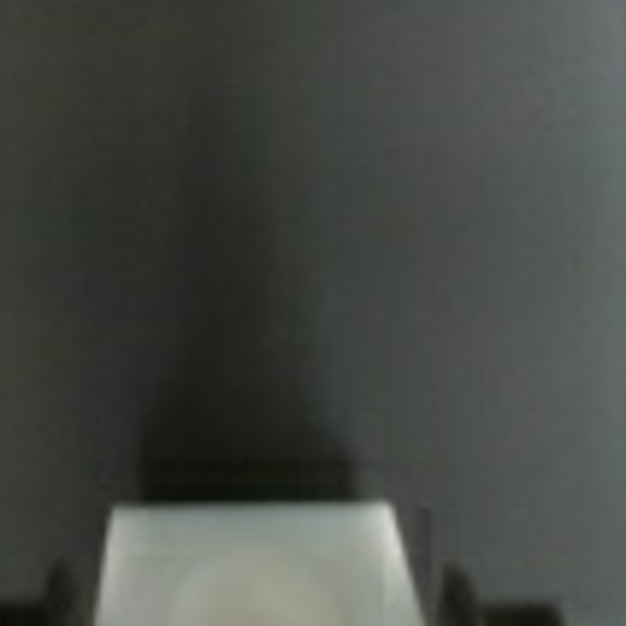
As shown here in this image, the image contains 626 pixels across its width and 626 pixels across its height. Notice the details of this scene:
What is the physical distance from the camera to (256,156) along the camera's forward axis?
0.372 ft

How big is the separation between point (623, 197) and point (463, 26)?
23mm

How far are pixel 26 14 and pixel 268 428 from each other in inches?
1.64

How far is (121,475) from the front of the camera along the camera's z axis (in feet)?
0.385

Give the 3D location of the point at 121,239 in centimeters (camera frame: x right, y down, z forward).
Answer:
(-2.4, -0.5, 11.3)

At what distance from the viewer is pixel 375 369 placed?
0.390 feet

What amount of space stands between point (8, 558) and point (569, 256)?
7.3 centimetres

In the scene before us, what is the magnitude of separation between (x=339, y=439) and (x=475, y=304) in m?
0.019

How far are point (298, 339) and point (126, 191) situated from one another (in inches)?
0.93

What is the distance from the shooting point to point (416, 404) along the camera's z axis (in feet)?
0.394

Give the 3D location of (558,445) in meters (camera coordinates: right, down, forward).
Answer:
(0.030, 0.009, 0.123)

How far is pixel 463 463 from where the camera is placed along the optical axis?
122mm

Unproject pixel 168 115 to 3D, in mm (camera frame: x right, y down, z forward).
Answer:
(-17, -13, 112)

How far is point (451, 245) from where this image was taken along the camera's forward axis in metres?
0.118

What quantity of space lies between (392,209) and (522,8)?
0.067ft

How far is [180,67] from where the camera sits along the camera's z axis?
11.1cm

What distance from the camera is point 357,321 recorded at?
0.118m

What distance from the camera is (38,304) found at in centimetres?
11.3
